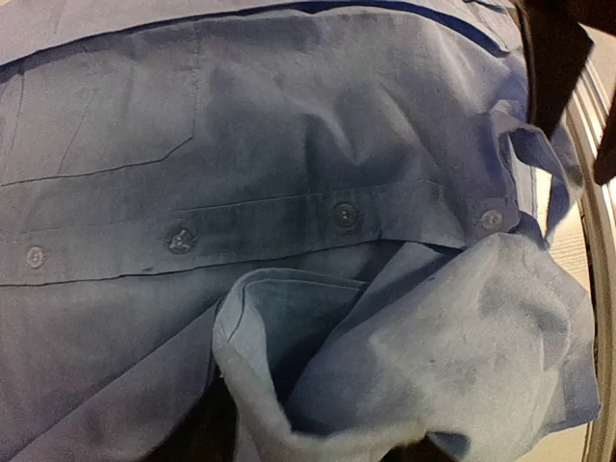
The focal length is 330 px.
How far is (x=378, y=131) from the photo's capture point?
0.570 ft

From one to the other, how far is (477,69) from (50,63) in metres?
0.292

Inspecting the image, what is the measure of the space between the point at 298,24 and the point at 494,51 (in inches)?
5.48

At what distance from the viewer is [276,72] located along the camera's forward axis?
0.595 ft

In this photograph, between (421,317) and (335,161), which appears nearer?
(421,317)

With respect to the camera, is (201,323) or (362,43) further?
(362,43)

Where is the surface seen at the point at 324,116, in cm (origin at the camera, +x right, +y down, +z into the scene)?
(1.5, -6.1, 17.8)

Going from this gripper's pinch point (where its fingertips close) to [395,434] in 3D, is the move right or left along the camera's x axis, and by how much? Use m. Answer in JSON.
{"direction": "right", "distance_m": 0.023}

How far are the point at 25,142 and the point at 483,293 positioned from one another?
260 millimetres

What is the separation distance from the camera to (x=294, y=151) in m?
0.172

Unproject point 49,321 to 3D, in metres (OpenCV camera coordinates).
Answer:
(-0.136, 0.053, 0.137)

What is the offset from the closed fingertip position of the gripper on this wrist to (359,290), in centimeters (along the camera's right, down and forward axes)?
(2.7, -2.4, 4.8)

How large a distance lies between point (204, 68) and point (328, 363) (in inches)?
6.76

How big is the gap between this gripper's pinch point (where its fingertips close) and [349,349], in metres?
0.022

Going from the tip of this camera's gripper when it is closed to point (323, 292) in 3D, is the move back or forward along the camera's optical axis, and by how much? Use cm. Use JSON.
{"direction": "forward", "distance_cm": 4.7}

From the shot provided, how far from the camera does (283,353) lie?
0.133m

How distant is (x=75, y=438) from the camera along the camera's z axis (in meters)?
0.110

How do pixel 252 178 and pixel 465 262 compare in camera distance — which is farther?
pixel 252 178

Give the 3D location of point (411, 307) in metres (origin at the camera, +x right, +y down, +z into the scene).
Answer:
(0.039, 0.029, 0.107)

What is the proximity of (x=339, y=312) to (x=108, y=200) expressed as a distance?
13.0cm

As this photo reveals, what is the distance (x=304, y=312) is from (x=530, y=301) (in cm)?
9.9

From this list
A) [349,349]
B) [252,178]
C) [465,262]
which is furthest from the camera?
[252,178]

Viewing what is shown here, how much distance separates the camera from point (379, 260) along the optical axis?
16.4 cm

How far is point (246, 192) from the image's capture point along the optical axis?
0.538 ft

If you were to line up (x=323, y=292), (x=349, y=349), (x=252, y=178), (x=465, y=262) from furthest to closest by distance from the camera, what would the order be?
(x=252, y=178)
(x=323, y=292)
(x=465, y=262)
(x=349, y=349)

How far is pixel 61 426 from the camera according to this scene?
11.1 cm

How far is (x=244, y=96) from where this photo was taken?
175 mm
